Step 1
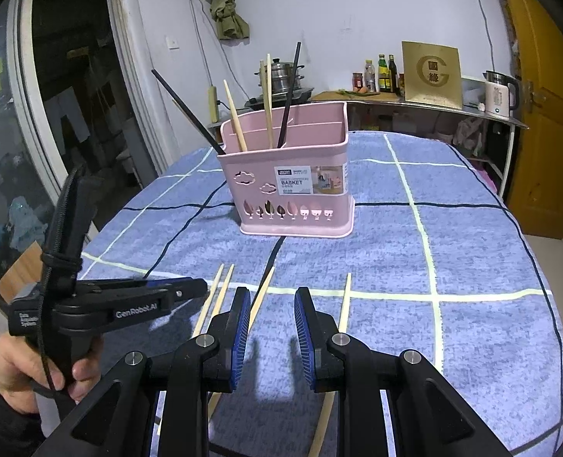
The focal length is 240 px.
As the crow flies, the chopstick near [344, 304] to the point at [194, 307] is 5.8 in.
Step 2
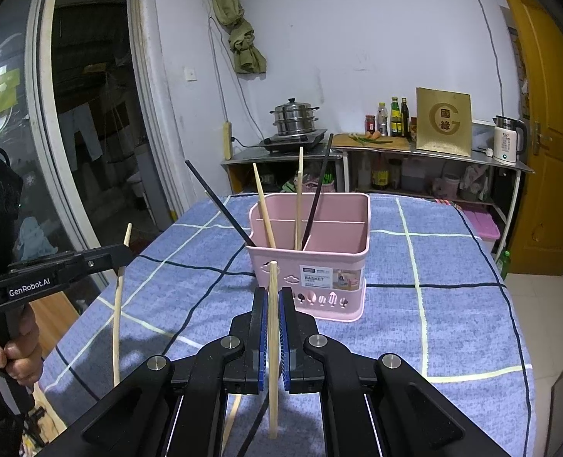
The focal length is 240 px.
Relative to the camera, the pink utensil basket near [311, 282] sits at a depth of 11.0 in.
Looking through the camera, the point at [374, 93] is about 50.1 in away.
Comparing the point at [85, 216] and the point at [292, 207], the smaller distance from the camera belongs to the point at [292, 207].
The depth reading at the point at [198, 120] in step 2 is 47.2 in.
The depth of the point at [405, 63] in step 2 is 42.2 in.
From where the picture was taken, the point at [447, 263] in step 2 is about 13.3 in away.
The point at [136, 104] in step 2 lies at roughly 86.6 in from the camera.
